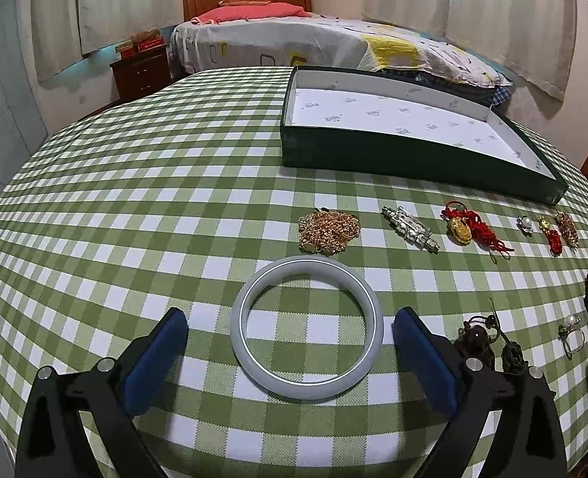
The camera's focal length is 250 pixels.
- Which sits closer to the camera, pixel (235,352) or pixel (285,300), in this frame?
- Pixel (235,352)
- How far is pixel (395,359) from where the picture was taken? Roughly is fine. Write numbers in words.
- Four inches
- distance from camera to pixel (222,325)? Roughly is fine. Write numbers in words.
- Four inches
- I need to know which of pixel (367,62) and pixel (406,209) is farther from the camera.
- Pixel (367,62)
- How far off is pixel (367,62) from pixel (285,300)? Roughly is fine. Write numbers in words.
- Twenty-two inches
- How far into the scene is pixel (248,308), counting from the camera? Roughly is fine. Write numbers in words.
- Five inches
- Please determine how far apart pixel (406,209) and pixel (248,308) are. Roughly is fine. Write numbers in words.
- Five inches
